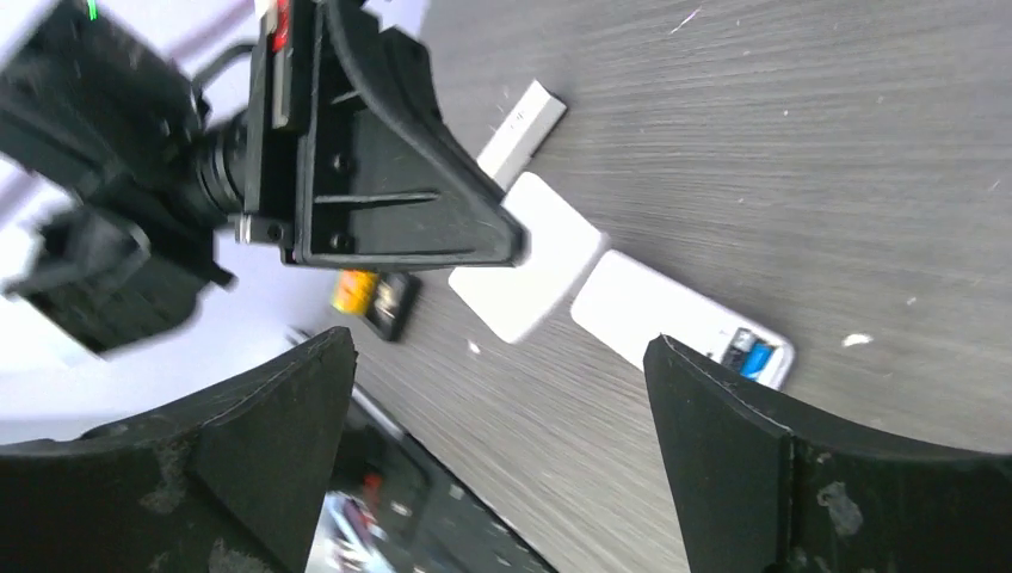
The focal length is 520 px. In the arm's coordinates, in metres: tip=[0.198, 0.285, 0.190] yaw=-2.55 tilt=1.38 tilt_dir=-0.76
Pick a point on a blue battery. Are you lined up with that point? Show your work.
Blue battery: pixel (760, 352)
Spot straight below the gripper: (767, 413)
Error right in the picture ≈ 0.008 m
Error up in the picture ≈ 0.027 m
Picture right, in the arm's axes = (cos(yaw), sin(yaw)) = (cos(-2.55), sin(-2.55)) = (-0.830, -0.558)
Picture up, in the arm's axes = (-sin(yaw), cos(yaw)) = (0.558, -0.830)
Move = error right * picture right + error up * picture up = 0.008 * (-0.830, -0.558) + 0.027 * (0.558, -0.830) = (0.008, -0.027) m
Goal = tip + move = (0.198, 0.285) + (0.008, -0.027) = (0.206, 0.258) m
Distance to move = sqrt(0.008^2 + (-0.027)^2) = 0.028 m
Lined up (within 0.02 m)? 0.028 >= 0.02, so no
